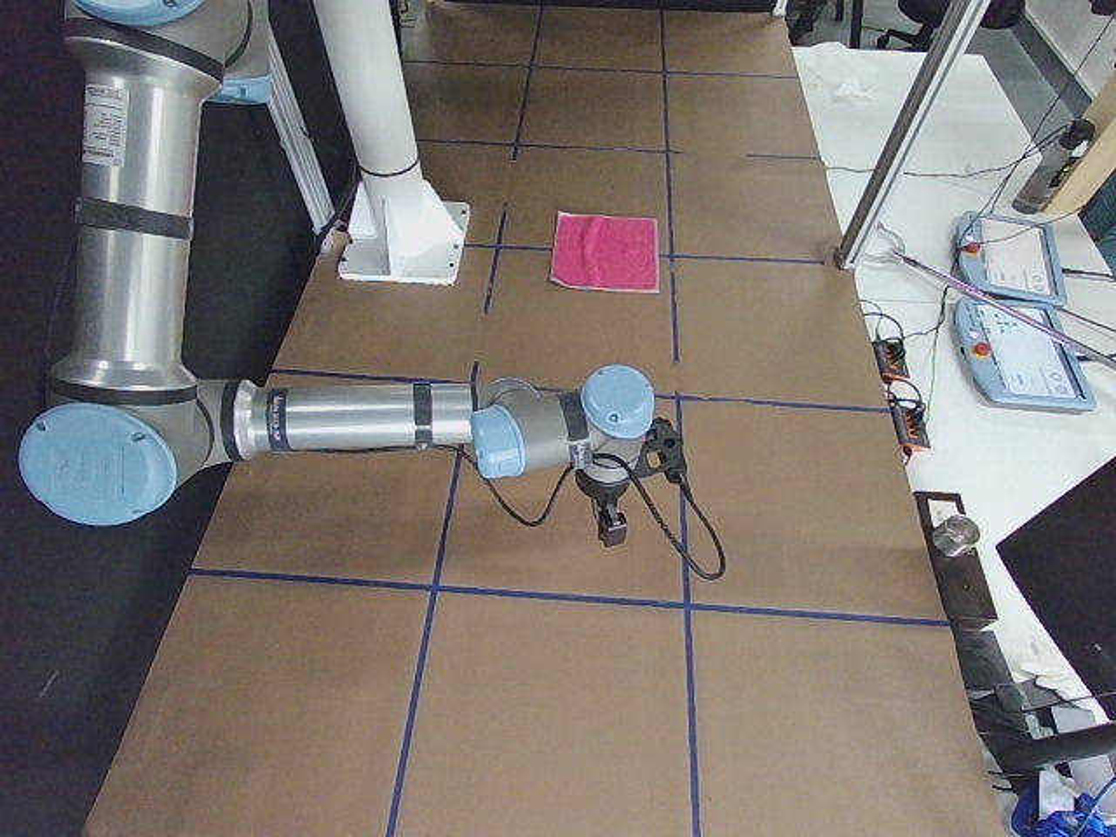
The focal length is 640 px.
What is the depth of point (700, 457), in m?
1.16
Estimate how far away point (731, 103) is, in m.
1.83
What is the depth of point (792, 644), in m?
0.97
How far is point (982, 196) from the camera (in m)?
1.75
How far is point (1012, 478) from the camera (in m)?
1.25
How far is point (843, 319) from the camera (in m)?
1.35
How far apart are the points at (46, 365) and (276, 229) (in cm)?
71.8
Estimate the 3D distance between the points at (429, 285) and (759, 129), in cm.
103.3
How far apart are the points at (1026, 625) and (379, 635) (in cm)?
106.7
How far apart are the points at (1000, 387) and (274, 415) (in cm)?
138.3
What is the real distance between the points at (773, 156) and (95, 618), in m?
1.75
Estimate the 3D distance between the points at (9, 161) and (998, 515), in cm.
159.3
